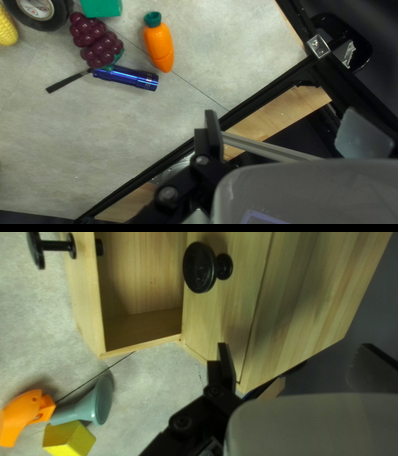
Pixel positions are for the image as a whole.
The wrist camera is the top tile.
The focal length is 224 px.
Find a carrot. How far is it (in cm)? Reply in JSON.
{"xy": [159, 45], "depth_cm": 27.1}
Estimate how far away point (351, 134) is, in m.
0.140
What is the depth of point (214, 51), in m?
0.325
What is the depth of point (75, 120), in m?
0.385
